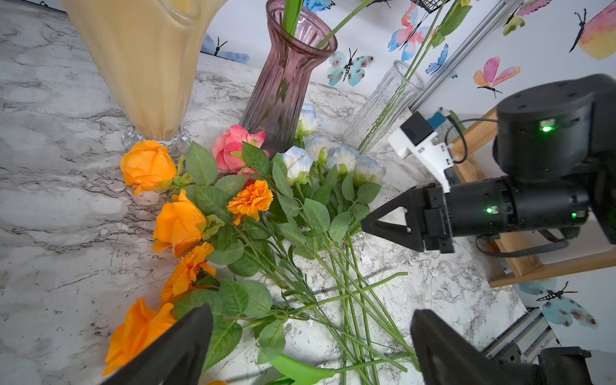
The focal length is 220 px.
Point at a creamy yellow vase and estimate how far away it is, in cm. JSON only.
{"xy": [142, 38], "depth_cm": 18.3}
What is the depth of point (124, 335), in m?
0.196
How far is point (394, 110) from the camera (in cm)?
45.1
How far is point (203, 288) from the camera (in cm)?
24.0
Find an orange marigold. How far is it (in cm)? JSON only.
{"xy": [253, 199], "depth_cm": 28.2}
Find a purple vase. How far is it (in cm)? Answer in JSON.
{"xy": [272, 110], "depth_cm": 33.5}
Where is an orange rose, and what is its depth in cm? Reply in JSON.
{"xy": [146, 166], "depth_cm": 27.3}
